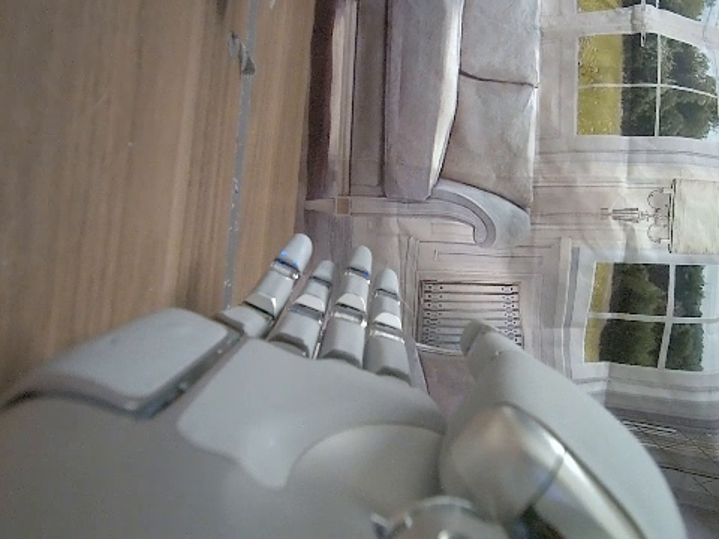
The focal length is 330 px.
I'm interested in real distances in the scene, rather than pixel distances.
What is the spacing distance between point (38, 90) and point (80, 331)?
67mm

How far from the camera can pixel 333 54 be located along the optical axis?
52.8 cm

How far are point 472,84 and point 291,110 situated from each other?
307 millimetres

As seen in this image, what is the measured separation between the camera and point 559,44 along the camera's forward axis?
54.5cm

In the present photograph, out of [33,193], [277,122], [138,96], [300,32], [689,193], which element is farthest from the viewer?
[689,193]

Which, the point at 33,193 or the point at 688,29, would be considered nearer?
the point at 33,193

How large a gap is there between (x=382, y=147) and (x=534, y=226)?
11.05 inches

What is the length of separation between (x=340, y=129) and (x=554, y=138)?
0.35 m

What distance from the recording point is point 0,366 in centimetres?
9.2

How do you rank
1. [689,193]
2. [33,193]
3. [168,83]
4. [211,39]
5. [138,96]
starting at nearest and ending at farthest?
[33,193], [138,96], [168,83], [211,39], [689,193]

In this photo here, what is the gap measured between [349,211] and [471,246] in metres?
0.20

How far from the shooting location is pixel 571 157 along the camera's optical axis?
1.741ft

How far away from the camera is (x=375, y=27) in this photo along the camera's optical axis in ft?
1.71

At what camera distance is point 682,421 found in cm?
52.9

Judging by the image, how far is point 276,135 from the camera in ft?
1.21

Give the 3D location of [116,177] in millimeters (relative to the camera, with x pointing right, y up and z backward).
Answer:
(-89, 31, -131)

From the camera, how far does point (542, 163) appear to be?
54.1 cm

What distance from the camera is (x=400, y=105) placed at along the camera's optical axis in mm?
515

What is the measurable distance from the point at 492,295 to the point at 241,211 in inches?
16.51

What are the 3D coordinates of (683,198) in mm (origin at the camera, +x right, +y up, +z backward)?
(537, 108, -515)

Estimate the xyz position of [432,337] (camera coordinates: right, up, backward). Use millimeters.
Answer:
(121, -104, -537)

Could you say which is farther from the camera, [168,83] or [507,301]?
[507,301]
